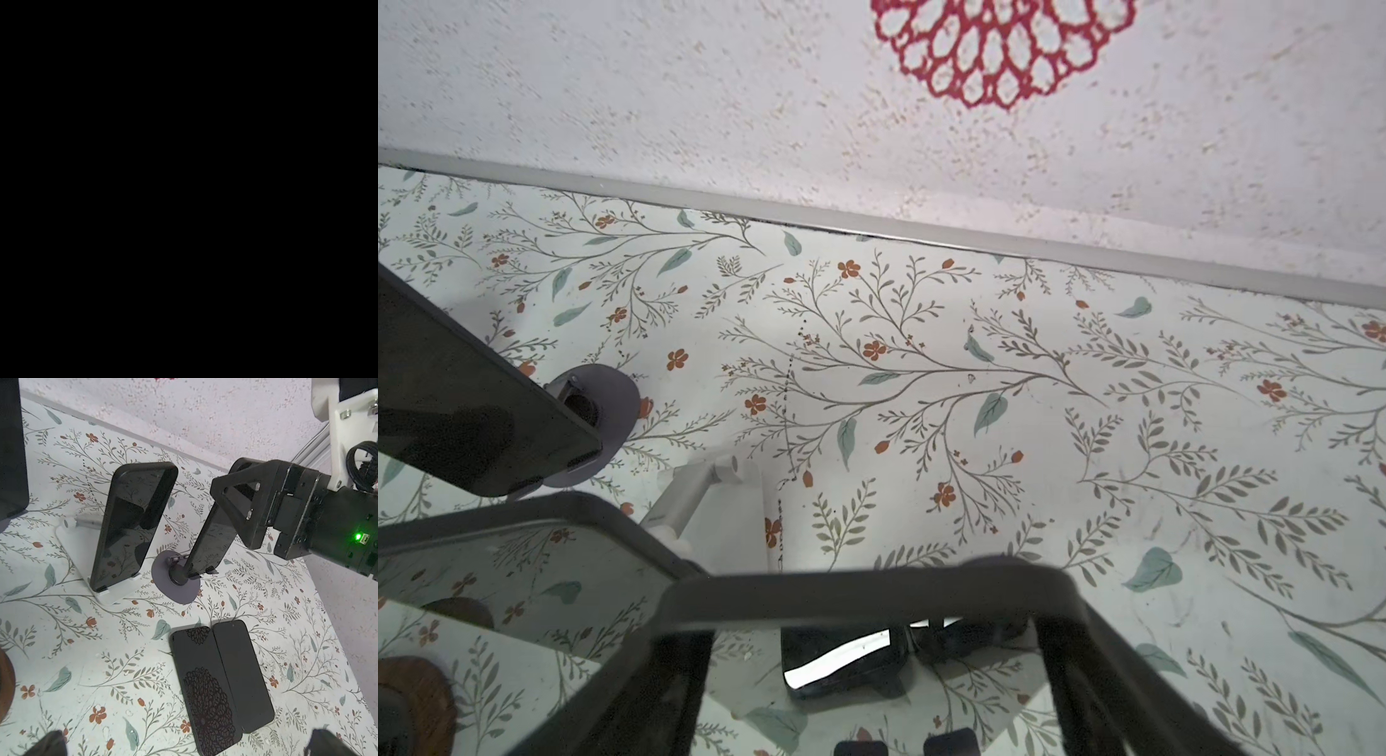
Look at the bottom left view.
right of the claw: the phone @ [210, 543]? Answer: Yep
